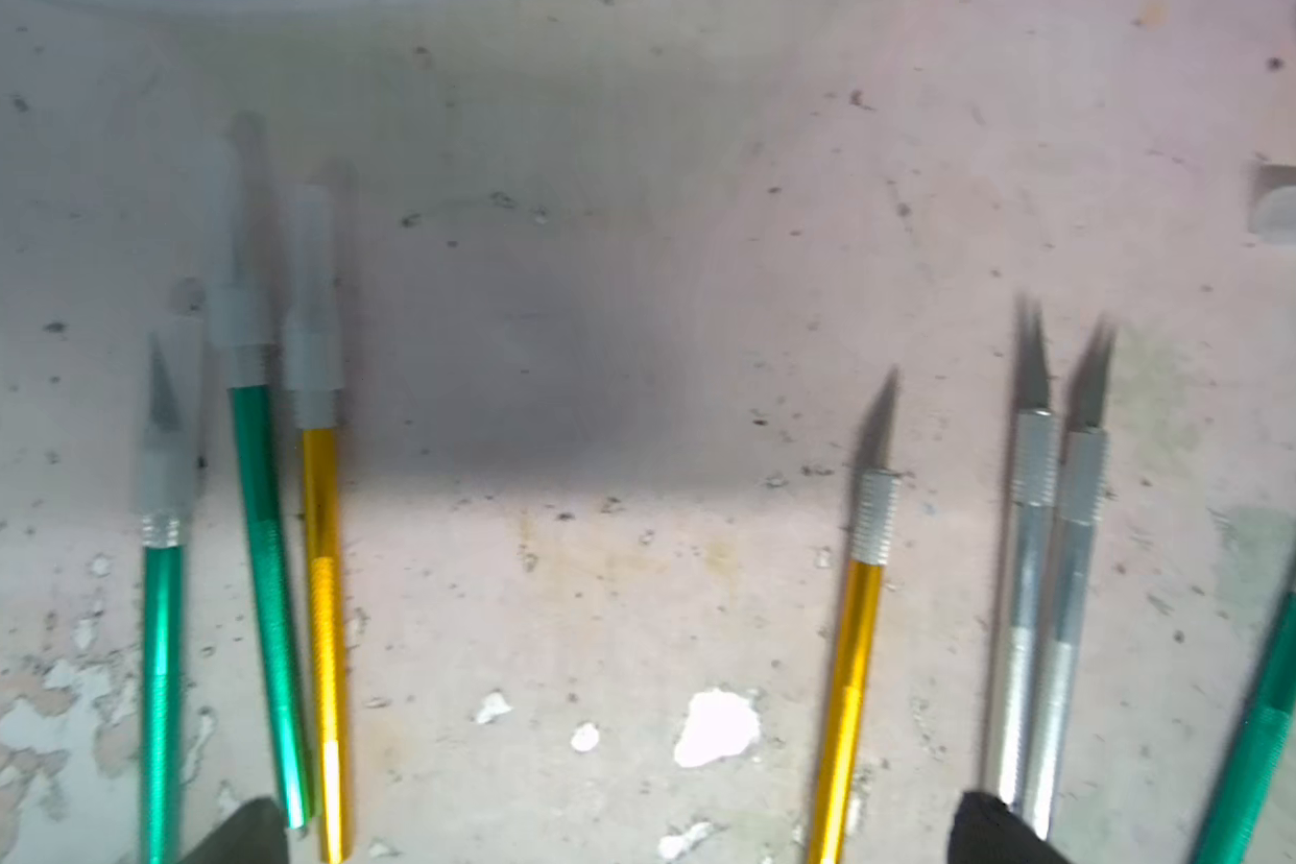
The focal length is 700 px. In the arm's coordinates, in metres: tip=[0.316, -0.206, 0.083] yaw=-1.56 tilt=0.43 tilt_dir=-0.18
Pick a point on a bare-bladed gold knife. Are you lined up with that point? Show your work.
Bare-bladed gold knife: pixel (849, 714)
Spot straight below the gripper: (591, 622)
Gap right in the image ~ 0.061 m
Gap up in the image ~ -0.022 m
Image right, in the arm's axes = (cos(yaw), sin(yaw)) = (cos(-1.56), sin(-1.56)) = (0.011, -1.000)
Image up, in the arm's axes = (-sin(yaw), cos(yaw)) = (1.000, 0.011)
Move = gap right * image right + gap up * image up = 0.061 * (0.011, -1.000) + (-0.022) * (1.000, 0.011) = (-0.021, -0.061) m
Target = tip + move = (0.316, -0.206) + (-0.021, -0.061) = (0.295, -0.267) m
Length of the move = sqrt((-0.021)**2 + (-0.061)**2) = 0.065 m
Lined up (within 0.02 m)? 0.065 >= 0.02, so no
